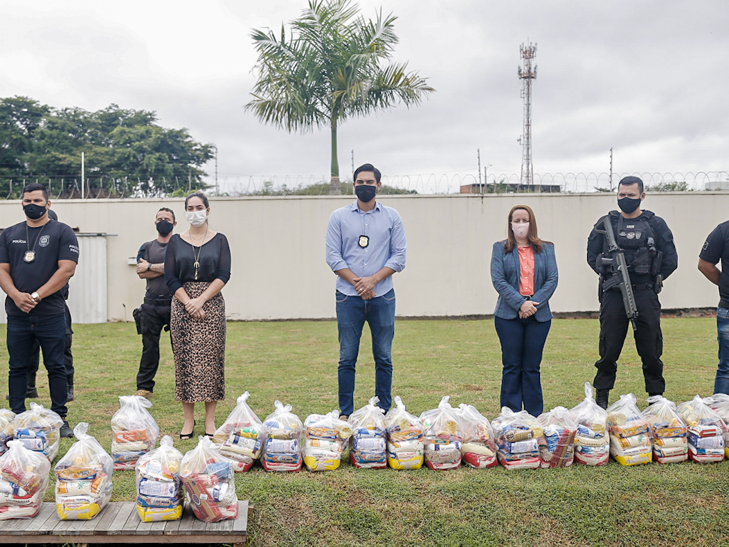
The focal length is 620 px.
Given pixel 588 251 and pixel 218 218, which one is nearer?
pixel 588 251

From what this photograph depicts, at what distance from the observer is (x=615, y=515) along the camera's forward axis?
3.70 meters

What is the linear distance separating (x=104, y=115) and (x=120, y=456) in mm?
44285

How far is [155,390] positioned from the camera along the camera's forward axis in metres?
6.47

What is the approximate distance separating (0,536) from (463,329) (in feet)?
35.7

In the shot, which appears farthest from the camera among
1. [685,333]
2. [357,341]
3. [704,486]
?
[685,333]

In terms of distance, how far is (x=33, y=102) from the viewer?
40410mm

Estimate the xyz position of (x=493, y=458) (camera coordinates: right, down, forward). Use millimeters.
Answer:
(850, 1229, 4190)

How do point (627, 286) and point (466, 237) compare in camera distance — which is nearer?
point (627, 286)

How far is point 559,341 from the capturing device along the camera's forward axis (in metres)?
11.0

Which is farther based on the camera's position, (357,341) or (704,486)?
(357,341)

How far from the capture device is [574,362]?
336 inches

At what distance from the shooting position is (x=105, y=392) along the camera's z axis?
250 inches

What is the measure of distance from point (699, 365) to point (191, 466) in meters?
6.96

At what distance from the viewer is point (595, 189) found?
16.0 m

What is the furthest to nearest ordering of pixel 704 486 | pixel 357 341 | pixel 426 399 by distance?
pixel 426 399, pixel 357 341, pixel 704 486

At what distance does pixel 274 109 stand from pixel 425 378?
1061cm

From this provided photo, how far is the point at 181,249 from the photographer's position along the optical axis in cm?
462

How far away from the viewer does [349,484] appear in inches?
152

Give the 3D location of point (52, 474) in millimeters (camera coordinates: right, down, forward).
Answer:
(-2042, 1320, 3889)

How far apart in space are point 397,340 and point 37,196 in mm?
7687

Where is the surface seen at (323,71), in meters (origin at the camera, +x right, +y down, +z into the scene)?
(-1.06, -5.13, 15.81)

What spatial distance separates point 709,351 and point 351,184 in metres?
10.1
